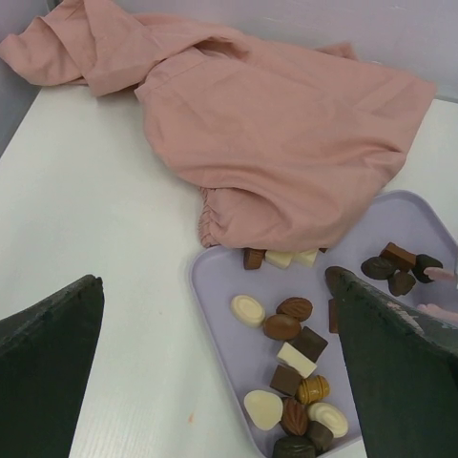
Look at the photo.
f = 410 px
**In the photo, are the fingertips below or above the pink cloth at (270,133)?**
below

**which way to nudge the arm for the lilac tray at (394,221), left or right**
right

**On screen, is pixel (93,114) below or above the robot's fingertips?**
above

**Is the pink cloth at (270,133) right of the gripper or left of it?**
right

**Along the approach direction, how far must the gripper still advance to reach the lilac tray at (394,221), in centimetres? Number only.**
23.8

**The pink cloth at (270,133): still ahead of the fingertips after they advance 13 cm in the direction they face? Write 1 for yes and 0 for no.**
1

